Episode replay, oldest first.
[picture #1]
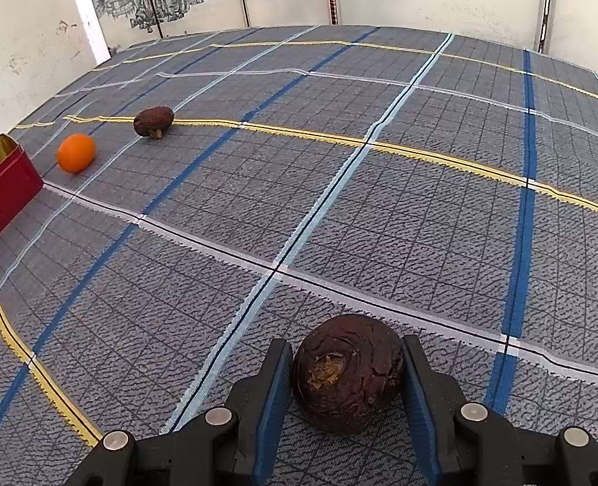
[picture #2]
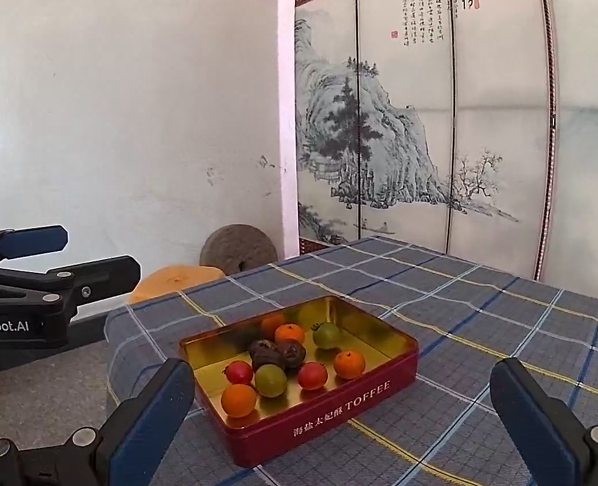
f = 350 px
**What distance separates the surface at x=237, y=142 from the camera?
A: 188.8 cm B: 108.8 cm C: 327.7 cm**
A

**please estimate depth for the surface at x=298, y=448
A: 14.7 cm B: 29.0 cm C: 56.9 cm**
B

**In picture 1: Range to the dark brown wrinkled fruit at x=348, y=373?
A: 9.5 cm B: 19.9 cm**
A

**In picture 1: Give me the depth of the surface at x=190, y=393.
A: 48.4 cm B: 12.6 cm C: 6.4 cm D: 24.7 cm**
B

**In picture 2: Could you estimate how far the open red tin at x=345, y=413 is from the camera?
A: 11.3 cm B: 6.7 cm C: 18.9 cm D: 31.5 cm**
D

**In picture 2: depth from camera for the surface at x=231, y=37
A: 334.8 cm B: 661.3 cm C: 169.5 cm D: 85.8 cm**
C

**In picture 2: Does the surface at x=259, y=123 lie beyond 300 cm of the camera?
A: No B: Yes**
A

